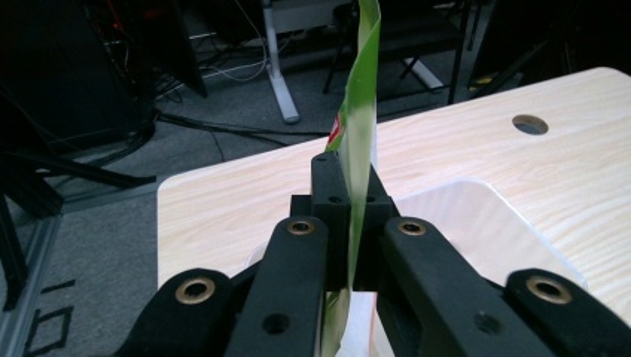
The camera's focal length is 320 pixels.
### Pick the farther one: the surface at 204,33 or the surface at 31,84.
the surface at 204,33

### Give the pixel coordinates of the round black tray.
can't see any round black tray

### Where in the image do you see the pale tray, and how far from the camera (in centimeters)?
478,223, 32.1 centimeters

